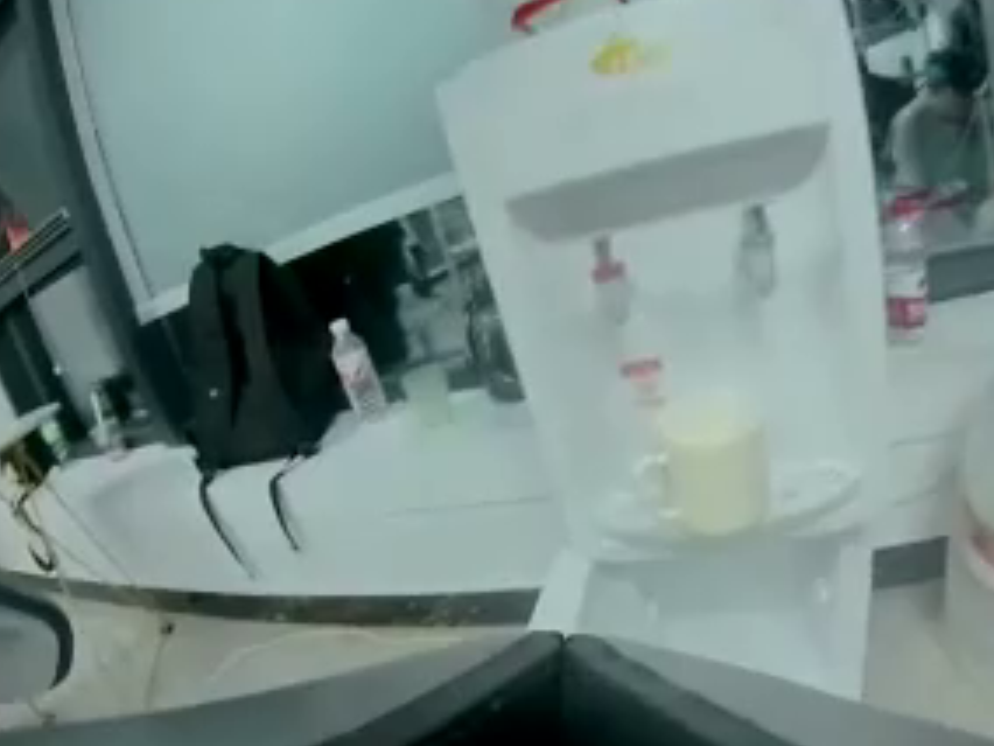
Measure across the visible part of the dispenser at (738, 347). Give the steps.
Physical span ≈ 29.9 cm
Endpoints: (526, 401), (883, 312)
Apparent span = √((883 - 526)² + (401 - 312)²) = 368 px
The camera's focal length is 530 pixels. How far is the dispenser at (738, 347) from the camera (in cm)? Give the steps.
Distance = focal length × physical span / apparent span = 530 × 29.9 / 368 = 43.1 cm
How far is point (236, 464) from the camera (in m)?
1.046
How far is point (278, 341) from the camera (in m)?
1.026
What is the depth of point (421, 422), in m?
0.939
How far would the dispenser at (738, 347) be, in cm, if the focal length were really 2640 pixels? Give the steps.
Distance = focal length × physical span / apparent span = 2640 × 29.9 / 368 = 214.5 cm
